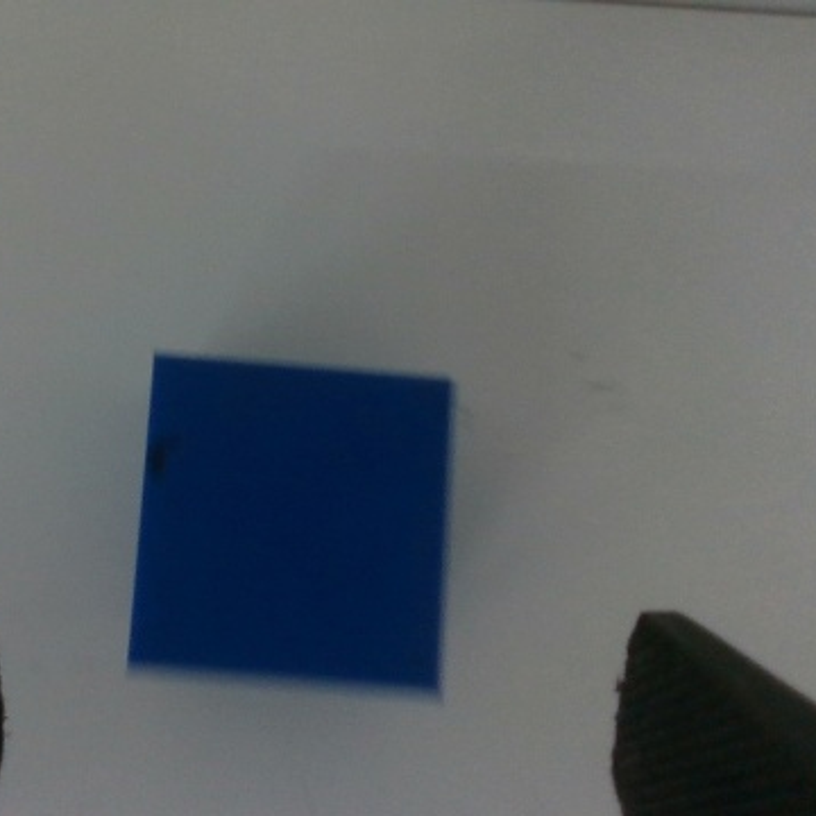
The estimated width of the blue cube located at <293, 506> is 5 cm.
